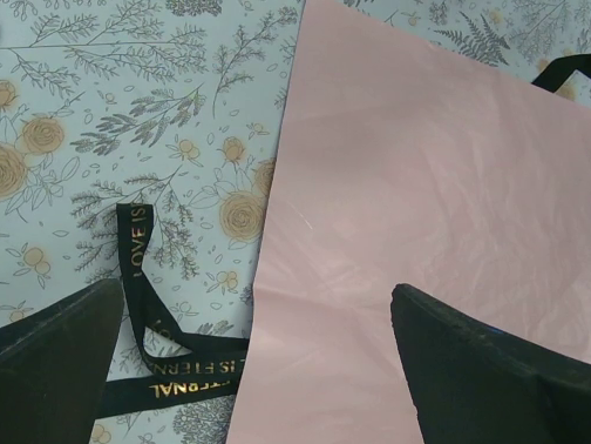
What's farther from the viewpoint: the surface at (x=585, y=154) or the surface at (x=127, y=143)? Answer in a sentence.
Of the surface at (x=585, y=154) and the surface at (x=127, y=143), the one farther from the camera is the surface at (x=585, y=154).
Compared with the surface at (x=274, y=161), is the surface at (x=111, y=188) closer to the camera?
Yes.
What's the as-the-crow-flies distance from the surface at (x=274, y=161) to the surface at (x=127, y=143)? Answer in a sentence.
From the surface at (x=274, y=161) to the surface at (x=127, y=143) it is 12.0 cm.
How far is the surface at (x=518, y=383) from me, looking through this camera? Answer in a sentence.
The estimated depth of the surface at (x=518, y=383) from the camera is 7.9 cm.
